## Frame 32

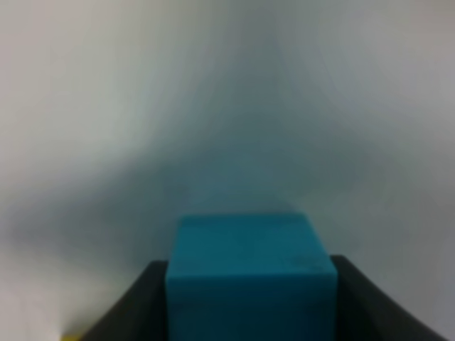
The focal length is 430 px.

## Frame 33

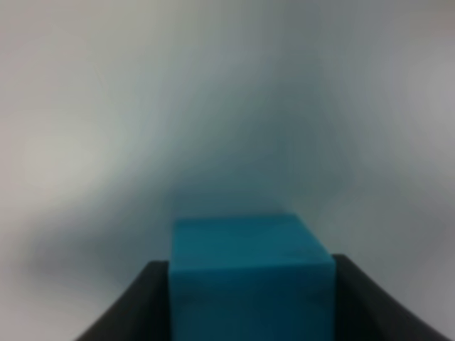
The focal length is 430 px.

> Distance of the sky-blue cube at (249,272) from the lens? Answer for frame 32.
10.1 centimeters
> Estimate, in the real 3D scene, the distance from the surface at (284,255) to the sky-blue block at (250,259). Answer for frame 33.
0.9 centimeters
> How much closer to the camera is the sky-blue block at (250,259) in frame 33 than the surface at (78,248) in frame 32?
2.5 centimeters
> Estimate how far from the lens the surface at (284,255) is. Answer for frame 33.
10.9 centimeters
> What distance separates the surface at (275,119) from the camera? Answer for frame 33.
13.3 centimeters
